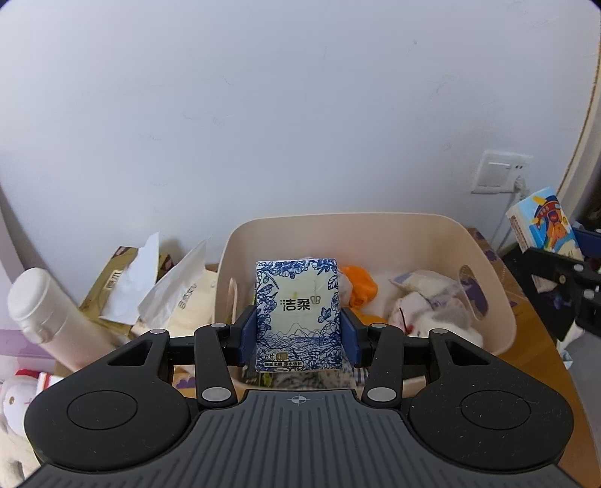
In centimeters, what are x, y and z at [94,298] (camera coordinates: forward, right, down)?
(27.2, -26.1, 6.1)

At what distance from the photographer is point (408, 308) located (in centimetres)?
28.2

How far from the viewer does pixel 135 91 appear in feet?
0.690

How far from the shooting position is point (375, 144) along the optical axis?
384 millimetres

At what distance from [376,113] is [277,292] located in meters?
0.322

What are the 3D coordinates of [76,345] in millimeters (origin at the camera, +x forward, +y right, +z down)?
(213, -247, 103)

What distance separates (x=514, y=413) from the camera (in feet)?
0.143

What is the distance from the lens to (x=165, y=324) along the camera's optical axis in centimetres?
26.7

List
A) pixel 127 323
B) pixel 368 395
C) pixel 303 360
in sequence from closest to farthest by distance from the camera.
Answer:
1. pixel 368 395
2. pixel 303 360
3. pixel 127 323

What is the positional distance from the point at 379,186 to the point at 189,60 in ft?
1.111

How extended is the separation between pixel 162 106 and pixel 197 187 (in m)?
0.122

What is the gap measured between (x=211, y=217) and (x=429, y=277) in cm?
30.6

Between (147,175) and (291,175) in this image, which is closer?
(147,175)

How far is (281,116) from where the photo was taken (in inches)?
12.66

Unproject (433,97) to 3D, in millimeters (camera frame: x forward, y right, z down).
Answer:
(343, 196, -232)

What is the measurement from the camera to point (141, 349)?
3.21 inches

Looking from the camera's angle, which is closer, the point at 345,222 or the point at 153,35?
the point at 153,35

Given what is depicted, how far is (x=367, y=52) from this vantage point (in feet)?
0.918

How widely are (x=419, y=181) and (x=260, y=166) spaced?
0.907ft

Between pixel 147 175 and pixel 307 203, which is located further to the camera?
pixel 307 203

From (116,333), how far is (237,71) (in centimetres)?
33.3

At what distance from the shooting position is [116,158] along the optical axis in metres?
0.243

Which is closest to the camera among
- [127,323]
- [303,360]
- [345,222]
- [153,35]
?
[303,360]
